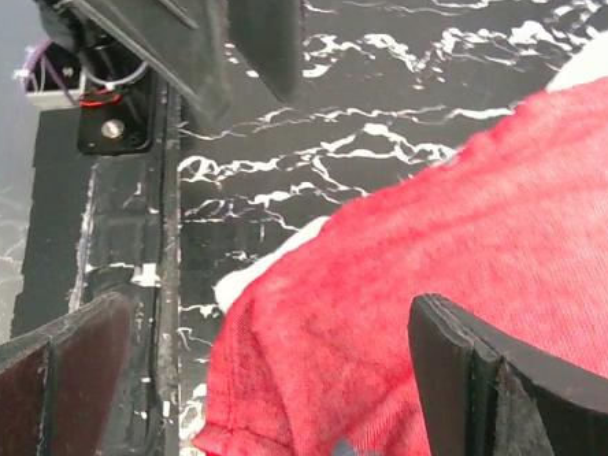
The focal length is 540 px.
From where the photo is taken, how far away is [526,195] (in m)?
0.260

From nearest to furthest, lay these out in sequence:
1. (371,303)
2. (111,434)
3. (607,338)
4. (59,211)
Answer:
(607,338) < (371,303) < (111,434) < (59,211)

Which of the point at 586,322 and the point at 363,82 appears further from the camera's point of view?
the point at 363,82

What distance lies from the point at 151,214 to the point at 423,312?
38.0cm

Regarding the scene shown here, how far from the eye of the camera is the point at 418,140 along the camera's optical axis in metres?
0.494

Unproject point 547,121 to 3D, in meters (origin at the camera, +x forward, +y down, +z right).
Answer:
(0.292, -0.058, 0.131)

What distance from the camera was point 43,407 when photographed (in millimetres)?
93

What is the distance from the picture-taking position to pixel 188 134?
19.97 inches

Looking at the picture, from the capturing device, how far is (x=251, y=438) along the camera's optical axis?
0.346m

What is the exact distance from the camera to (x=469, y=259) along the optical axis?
253mm

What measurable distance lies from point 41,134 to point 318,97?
26.8cm

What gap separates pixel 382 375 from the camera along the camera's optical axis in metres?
0.266

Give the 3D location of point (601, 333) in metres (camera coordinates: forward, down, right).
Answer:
(0.215, 0.042, 0.120)

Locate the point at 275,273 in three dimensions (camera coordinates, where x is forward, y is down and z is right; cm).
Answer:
(32.0, 2.7, -1.7)

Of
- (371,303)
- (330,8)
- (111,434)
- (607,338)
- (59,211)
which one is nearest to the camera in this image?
(607,338)

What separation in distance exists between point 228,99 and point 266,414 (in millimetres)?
216

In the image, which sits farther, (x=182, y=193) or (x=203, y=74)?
(x=182, y=193)

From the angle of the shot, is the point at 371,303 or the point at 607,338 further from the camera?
the point at 371,303

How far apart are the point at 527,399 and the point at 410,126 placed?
44.2cm

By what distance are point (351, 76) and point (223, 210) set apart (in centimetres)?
18.4

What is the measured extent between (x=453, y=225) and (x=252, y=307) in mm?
127

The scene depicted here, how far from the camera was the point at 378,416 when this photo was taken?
261 millimetres

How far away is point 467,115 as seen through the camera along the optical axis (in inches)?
19.79
